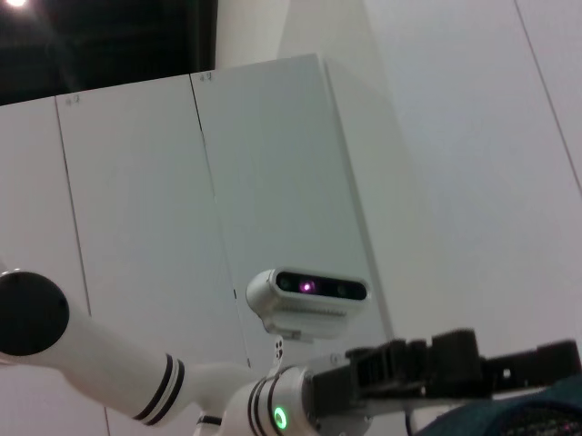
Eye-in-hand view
Q: Q: distance between the point at 493,247 and the point at 253,149 (metres)?
A: 0.74
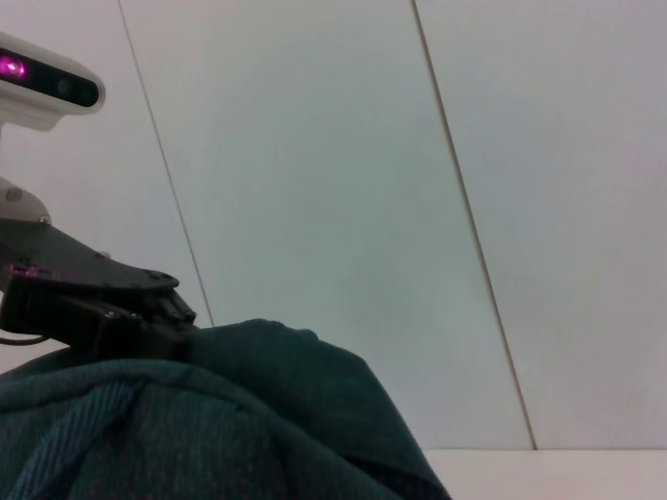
Q: Q: distance between the point at 271,286 and the point at 345,322 (metres)?
A: 0.10
